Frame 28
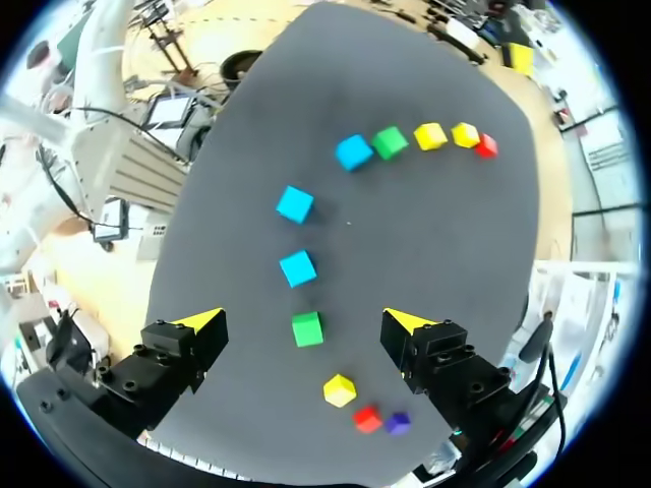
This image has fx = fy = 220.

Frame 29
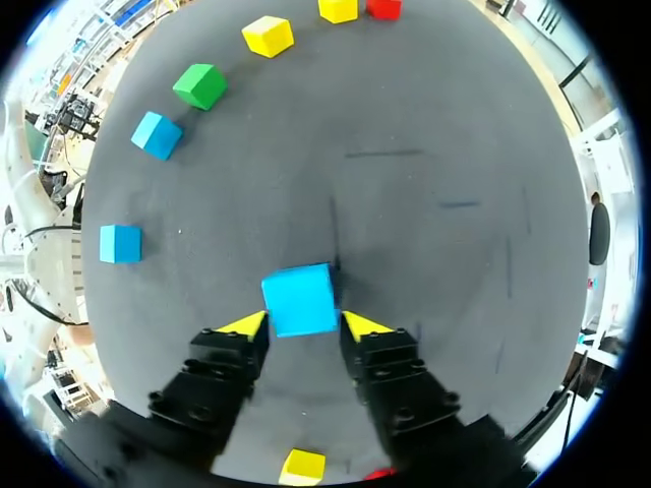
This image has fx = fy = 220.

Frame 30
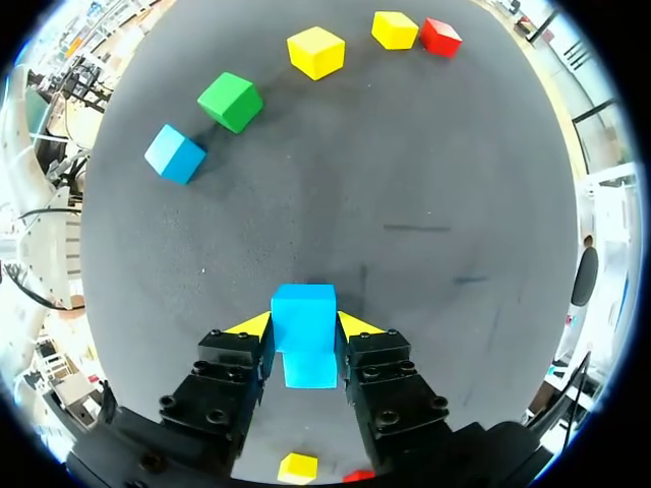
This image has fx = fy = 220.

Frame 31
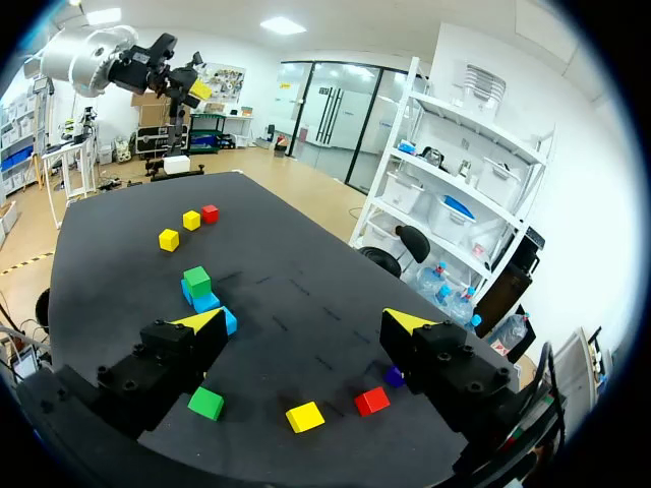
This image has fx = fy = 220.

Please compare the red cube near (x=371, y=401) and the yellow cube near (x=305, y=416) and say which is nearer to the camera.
The yellow cube
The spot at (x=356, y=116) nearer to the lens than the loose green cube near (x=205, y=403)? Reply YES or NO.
NO
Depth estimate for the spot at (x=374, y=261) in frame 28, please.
Approximately 256 mm
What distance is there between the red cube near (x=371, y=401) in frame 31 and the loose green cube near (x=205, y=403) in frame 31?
Approximately 192 mm
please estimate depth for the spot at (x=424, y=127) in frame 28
Approximately 243 mm
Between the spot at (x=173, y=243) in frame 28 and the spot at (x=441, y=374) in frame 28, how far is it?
Approximately 305 mm
